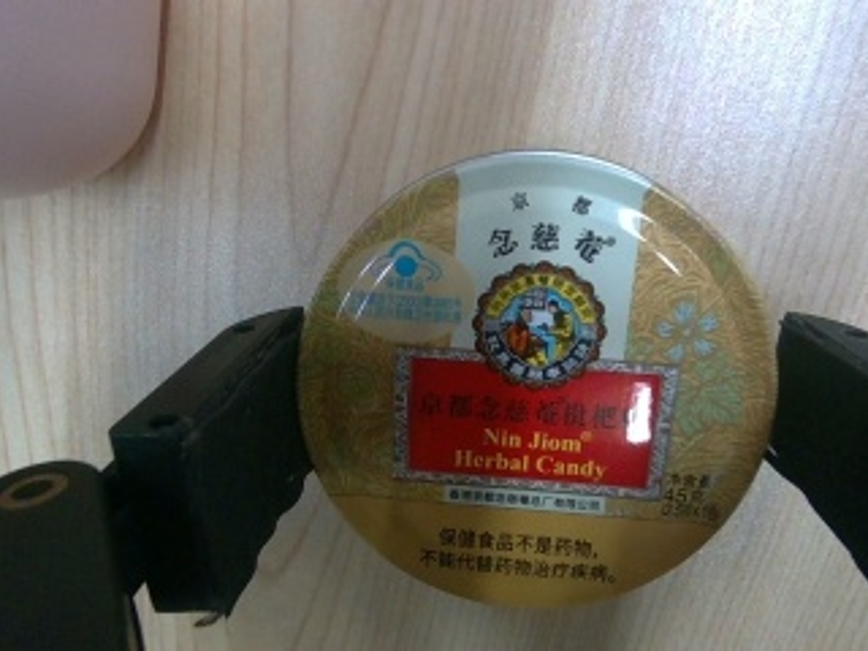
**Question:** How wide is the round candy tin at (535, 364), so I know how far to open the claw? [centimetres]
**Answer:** Close to 6.2 centimetres.

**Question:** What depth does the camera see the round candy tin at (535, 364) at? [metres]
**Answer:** The round candy tin at (535, 364) sits about 0.075 metres away.

